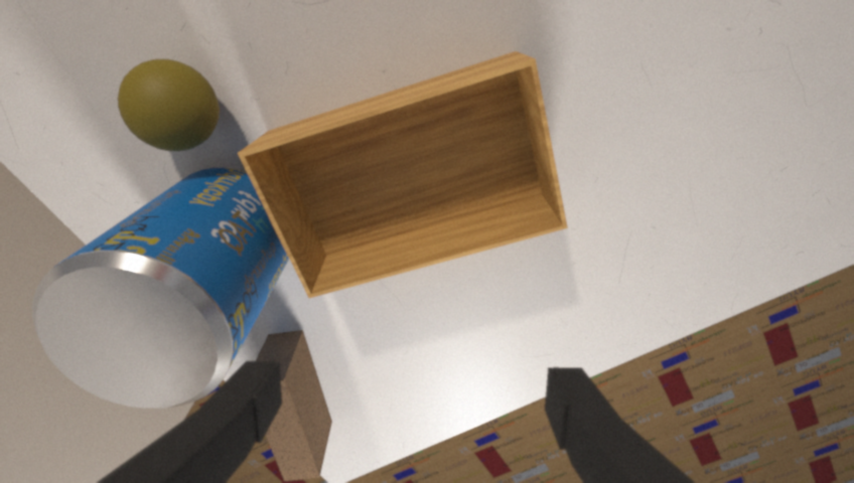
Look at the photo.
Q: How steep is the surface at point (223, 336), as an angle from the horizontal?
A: 45 degrees.
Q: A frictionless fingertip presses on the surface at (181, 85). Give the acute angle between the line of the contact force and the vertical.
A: 56 degrees.
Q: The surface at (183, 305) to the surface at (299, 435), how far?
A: 149 millimeters.
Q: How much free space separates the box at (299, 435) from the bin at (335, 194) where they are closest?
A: 56 millimeters.
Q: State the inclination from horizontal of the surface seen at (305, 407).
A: 90 degrees.
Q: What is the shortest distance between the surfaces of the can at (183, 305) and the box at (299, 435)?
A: 41 millimeters.
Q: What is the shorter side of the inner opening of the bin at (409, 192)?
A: 76 millimeters.
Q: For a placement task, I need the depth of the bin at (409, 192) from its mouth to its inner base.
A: 44 millimeters.
